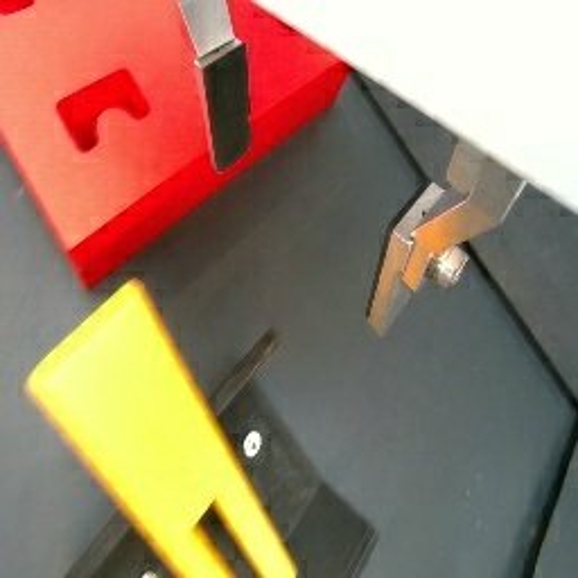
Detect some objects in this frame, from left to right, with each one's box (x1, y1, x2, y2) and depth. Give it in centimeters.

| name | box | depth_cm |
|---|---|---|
| red block | [0, 0, 348, 287] | 20.8 |
| yellow plastic part | [27, 282, 296, 578] | 11.9 |

